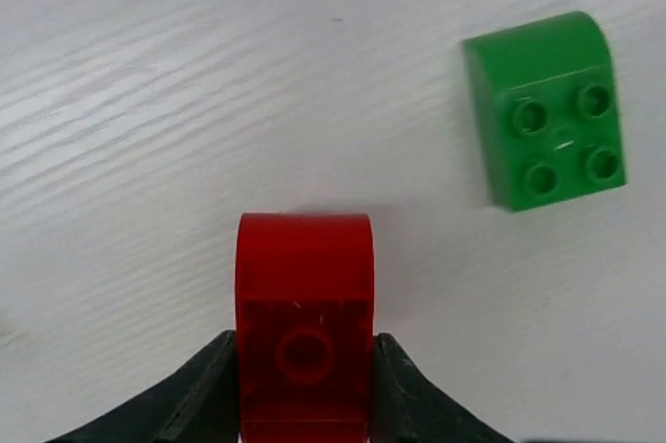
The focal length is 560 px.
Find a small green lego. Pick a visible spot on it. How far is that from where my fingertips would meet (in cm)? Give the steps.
Where the fingertips would meet: at (301, 346), depth ≈ 14.9 cm
Small green lego: at (543, 87), depth ≈ 13.8 cm
Ahead = object depth - fingertip depth = 13.8 - 14.9 = -1.1 cm
Right of the fingertips ≈ 6.1 cm
Down from the fingertips ≈ -6.6 cm
Distance = √(ahead² + right² + down²) = √((-1.1)² + 6.1² + (-6.6)²) = 9.1 cm
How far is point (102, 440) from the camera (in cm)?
7.8
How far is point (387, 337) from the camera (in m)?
0.141
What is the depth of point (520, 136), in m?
0.140
